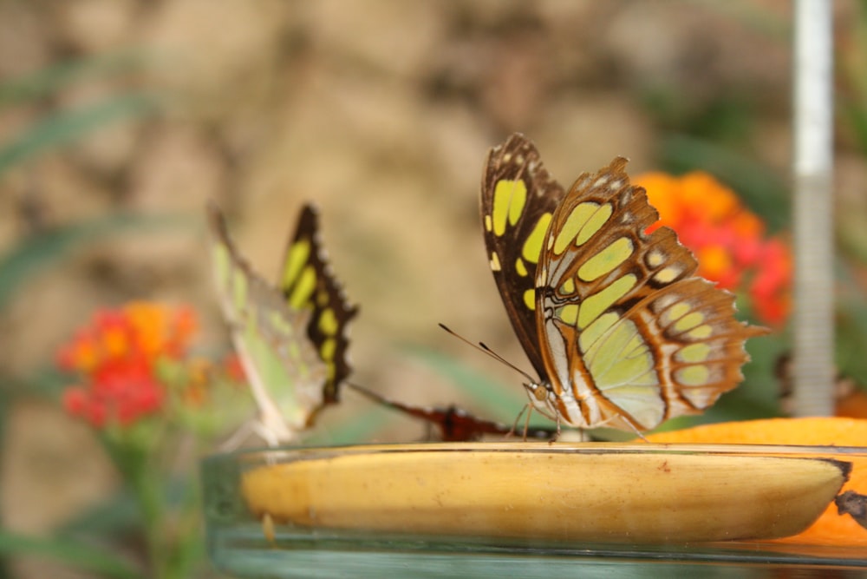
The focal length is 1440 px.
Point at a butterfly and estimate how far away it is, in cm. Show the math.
Location: (605, 298)
Endpoints: (491, 152), (696, 412)
Size in pixels = √((696 - 491)² + (412 - 152)²) = 331 px
True size ≈ 6.9 cm
Distance = focal length · true size / size in pixels = 1440 · 6.9 / 331 = 30.0 cm
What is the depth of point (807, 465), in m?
0.216
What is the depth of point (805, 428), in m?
0.256
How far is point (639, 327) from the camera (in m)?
0.304
